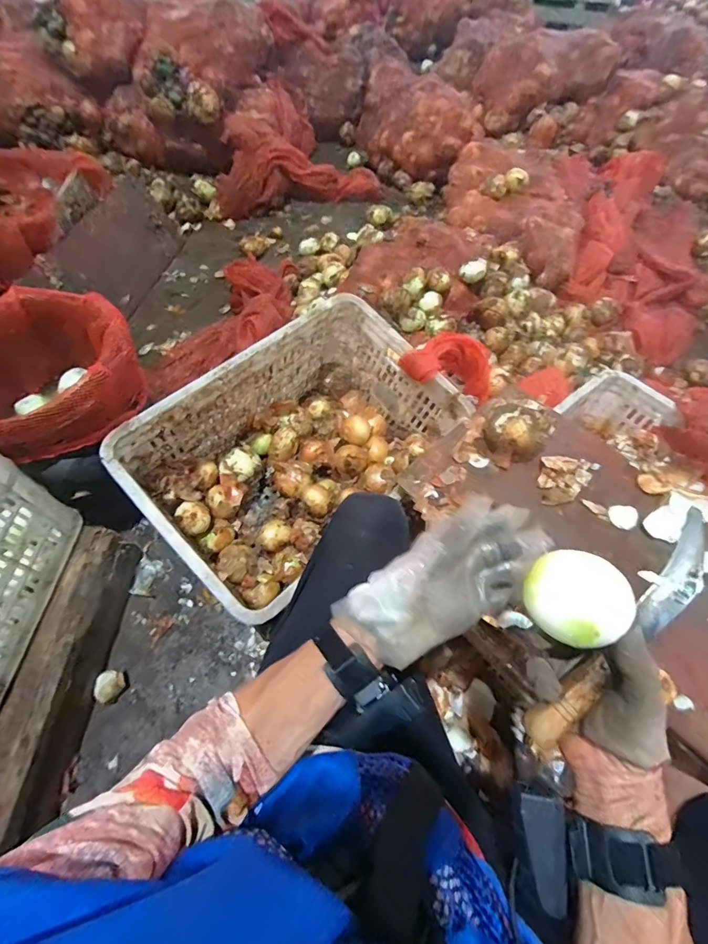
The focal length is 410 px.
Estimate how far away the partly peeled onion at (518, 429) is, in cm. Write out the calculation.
Opposite edges: (481, 429), (554, 429)
Real span ≈ 11.0 cm
Span in pixels = 554 − 481 = 73 px
Distance = focal length × real span ÷ span in pixels = 410 × 11.0 ÷ 73 = 61.8 cm
